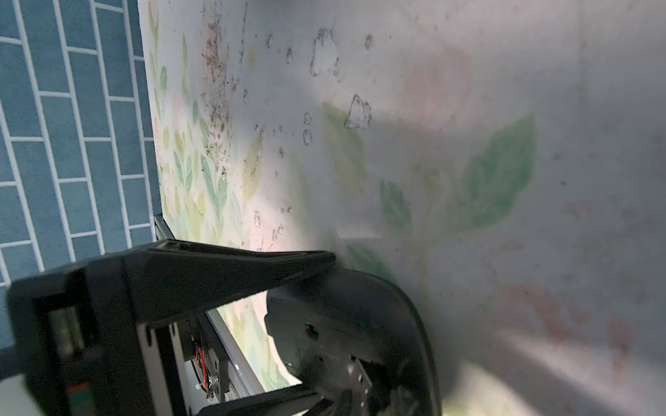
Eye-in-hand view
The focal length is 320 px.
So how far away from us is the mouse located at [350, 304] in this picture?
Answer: Roughly 12.7 centimeters.
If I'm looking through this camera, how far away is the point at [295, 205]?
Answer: Around 19.0 centimeters.
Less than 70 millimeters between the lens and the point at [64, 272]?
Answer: no
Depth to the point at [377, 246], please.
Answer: 13.4 centimeters, roughly.
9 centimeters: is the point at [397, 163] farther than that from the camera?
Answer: yes
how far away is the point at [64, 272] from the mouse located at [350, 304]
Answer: Close to 9.1 centimeters.
